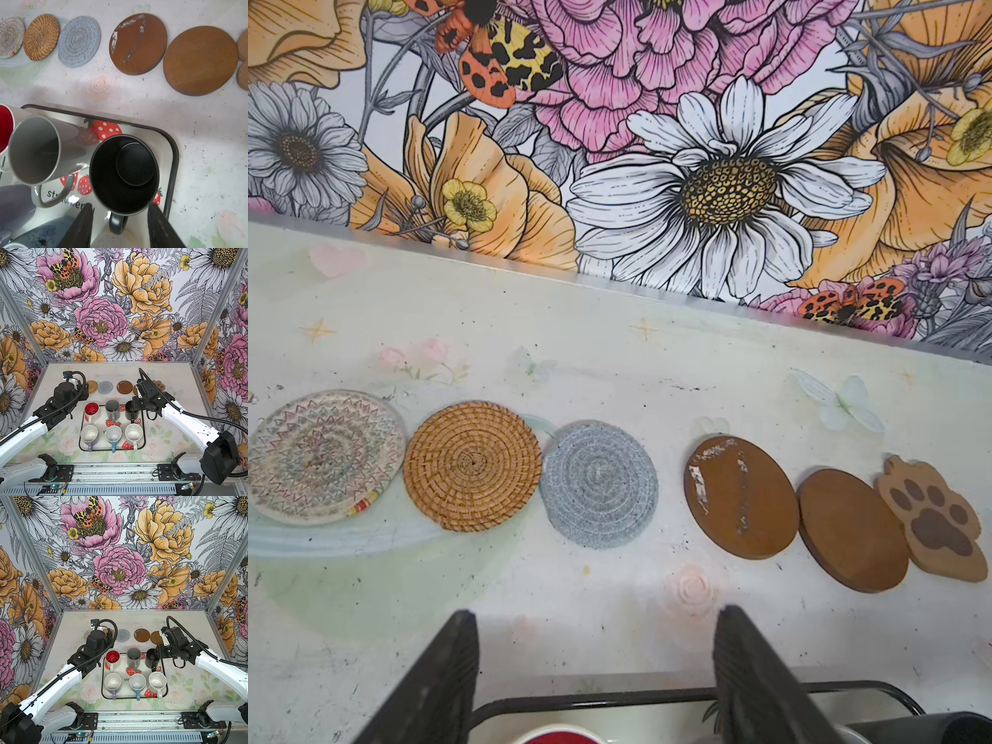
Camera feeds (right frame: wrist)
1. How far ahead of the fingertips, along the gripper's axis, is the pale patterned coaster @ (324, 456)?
21.7 centimeters
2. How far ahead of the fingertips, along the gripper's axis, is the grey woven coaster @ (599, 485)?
24.3 centimeters
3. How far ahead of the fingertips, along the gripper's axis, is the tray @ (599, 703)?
10.4 centimeters
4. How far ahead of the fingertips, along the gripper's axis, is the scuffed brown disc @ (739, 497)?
25.4 centimeters
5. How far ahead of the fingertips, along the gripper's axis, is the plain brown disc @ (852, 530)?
24.9 centimeters
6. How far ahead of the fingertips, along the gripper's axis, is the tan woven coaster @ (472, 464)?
23.5 centimeters
